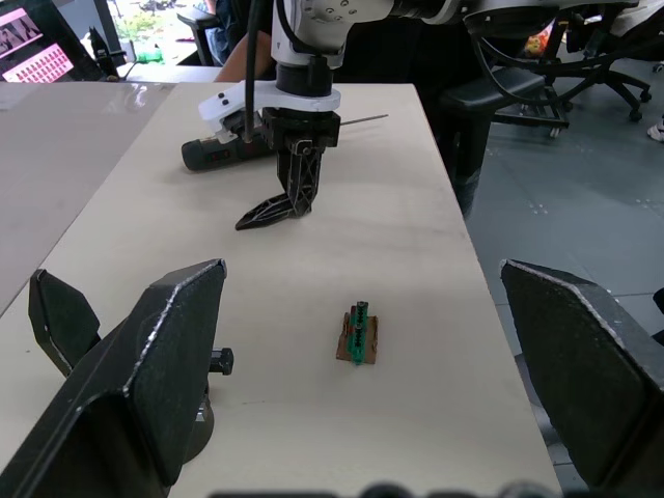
Find which of the spot at pixel (195, 31) and the spot at pixel (94, 354) lies farther from the camera. Answer in a sentence.
Answer:
Out of the spot at pixel (195, 31) and the spot at pixel (94, 354), the one further from the camera is the spot at pixel (195, 31).
Can you tell how far the spot at pixel (121, 156) is from the camera? Answer in a sentence.
Answer:
The spot at pixel (121, 156) appears at a camera distance of 476 millimeters.
Need the farther of the spot at pixel (25, 250) and the spot at pixel (176, 303) from the camera. Answer in a sentence.
Answer:
Seen from the camera, of the spot at pixel (25, 250) and the spot at pixel (176, 303) the further one is the spot at pixel (25, 250).
Tell me the distance between the camera and the spot at pixel (244, 195). Answer in a sentence.
Answer:
The z-distance from the camera to the spot at pixel (244, 195) is 428 millimeters.
How far from the camera would you say the spot at pixel (573, 278) is? Answer in a sentence.
Answer:
The distance from the camera to the spot at pixel (573, 278) comes out to 79 millimeters.
Not the pixel distance, the real one: how far is the spot at pixel (195, 31) from the spot at pixel (25, 250)? Answer in a sentence.
Answer:
The estimated distance from the spot at pixel (25, 250) to the spot at pixel (195, 31) is 1165 millimeters.
How far is the spot at pixel (573, 278) from the spot at pixel (121, 156)? Answer in a sentence.
Answer:
The real-world distance between the spot at pixel (573, 278) and the spot at pixel (121, 156) is approximately 505 millimeters.
